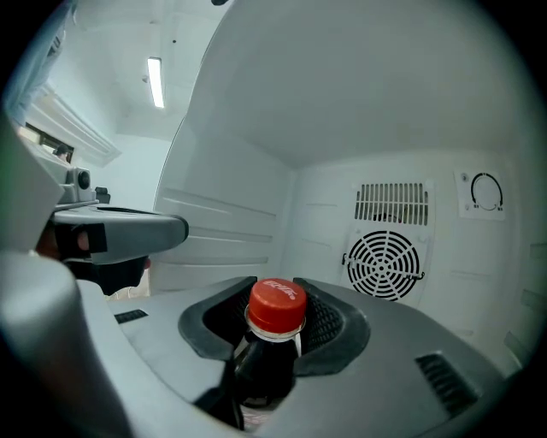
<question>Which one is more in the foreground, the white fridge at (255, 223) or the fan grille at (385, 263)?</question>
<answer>The fan grille, I think.</answer>
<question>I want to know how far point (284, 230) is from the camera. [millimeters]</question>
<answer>Estimated at 253 mm.</answer>
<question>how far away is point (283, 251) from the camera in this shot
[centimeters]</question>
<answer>Estimated at 25.0 cm.</answer>
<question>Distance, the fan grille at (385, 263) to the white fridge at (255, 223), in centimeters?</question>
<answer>Somewhere around 19.7 cm.</answer>
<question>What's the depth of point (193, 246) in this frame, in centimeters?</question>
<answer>I'd estimate 16.2 cm.</answer>
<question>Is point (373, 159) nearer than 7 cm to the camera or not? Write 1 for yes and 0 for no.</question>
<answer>0</answer>
